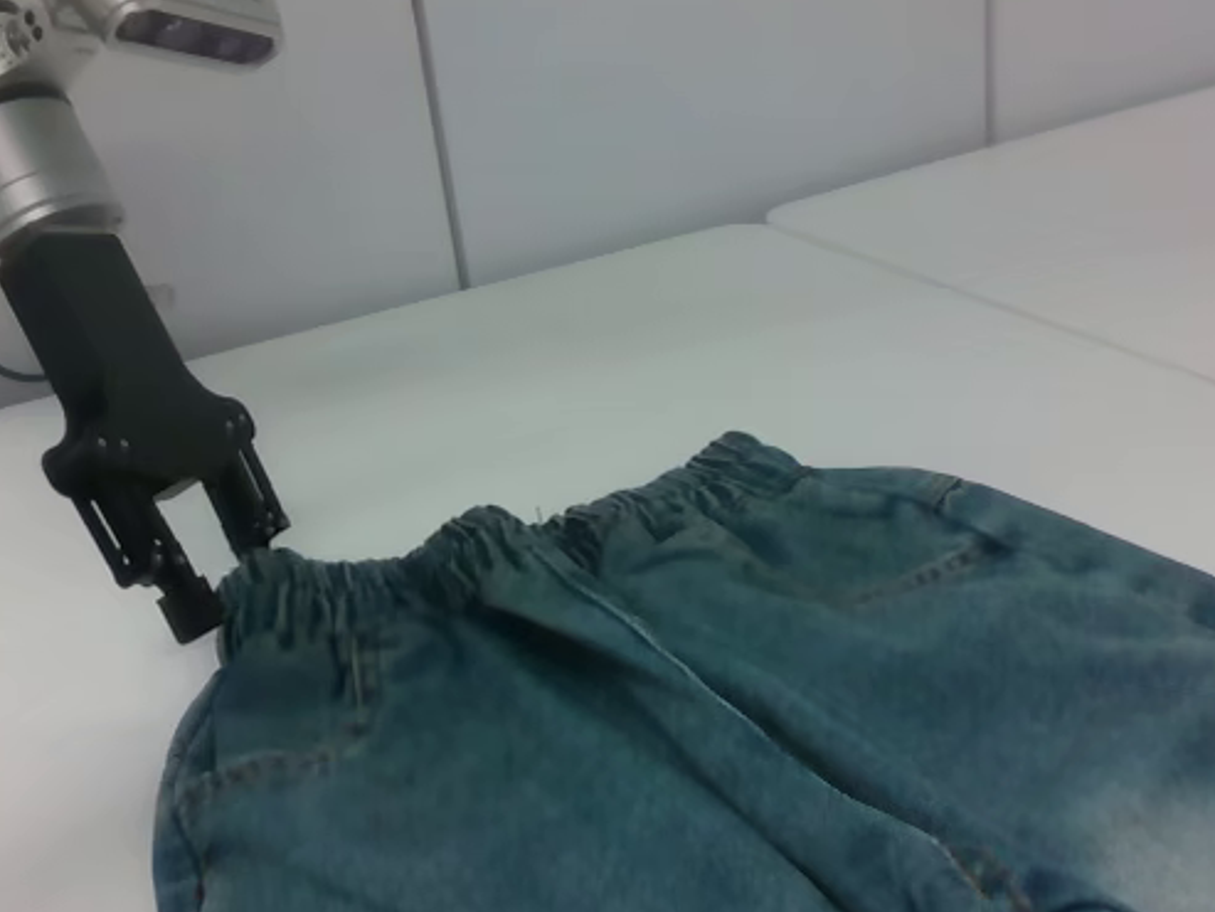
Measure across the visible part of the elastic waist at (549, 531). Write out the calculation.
True span ≈ 23.8 cm
Edges: (228, 613), (801, 468)
Span in pixels = √((801 − 228)² + (613 − 468)²) = 591 px
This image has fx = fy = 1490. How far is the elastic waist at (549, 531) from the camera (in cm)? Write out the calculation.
Distance = focal length × true span / span in pixels = 1490 × 23.8 / 591 = 60.0 cm
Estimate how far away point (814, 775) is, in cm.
44.0
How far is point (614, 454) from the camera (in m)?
0.678
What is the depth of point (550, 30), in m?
0.906
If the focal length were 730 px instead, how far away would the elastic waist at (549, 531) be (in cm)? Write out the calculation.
Distance = focal length × true span / span in pixels = 730 × 23.8 / 591 = 29.4 cm
